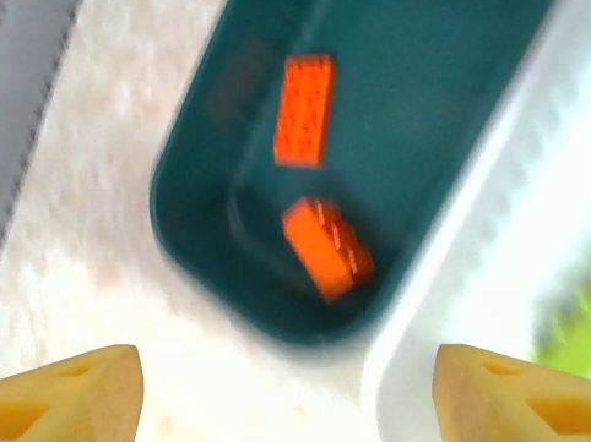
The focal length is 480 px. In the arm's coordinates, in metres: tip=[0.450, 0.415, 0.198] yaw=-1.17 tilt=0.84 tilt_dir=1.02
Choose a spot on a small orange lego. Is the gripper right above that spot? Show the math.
Small orange lego: pixel (324, 241)
Going straight down, the gripper lands at: (478, 315)
Gap right in the picture: about -0.070 m
Gap up in the picture: about 0.038 m
Picture right, in the arm's axes = (cos(yaw), sin(yaw)) = (cos(-1.17), sin(-1.17)) = (0.390, -0.921)
Picture up, in the arm's axes = (-sin(yaw), cos(yaw)) = (0.921, 0.390)
Move = gap right * picture right + gap up * picture up = -0.070 * (0.390, -0.921) + 0.038 * (0.921, 0.390) = (0.008, 0.079) m
New position = tip + move = (0.450, 0.415) + (0.008, 0.079) = (0.458, 0.494) m
Length of the move = sqrt(0.008^2 + 0.079^2) = 0.079 m
Lined up (within 0.02 m)? 0.079 >= 0.02, so no
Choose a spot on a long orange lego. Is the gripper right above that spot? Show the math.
Long orange lego: pixel (310, 74)
Going straight down, the gripper lands at: (478, 315)
Gap right in the picture: about -0.086 m
Gap up in the picture: about 0.145 m
Picture right, in the arm's axes = (cos(yaw), sin(yaw)) = (cos(-1.17), sin(-1.17)) = (0.390, -0.921)
Picture up, in the arm's axes = (-sin(yaw), cos(yaw)) = (0.921, 0.390)
Move = gap right * picture right + gap up * picture up = -0.086 * (0.390, -0.921) + 0.145 * (0.921, 0.390) = (0.100, 0.136) m
New position = tip + move = (0.450, 0.415) + (0.100, 0.136) = (0.550, 0.551) m
Length of the move = sqrt(0.100^2 + 0.136^2) = 0.169 m
Lined up (within 0.02 m)? 0.169 >= 0.02, so no
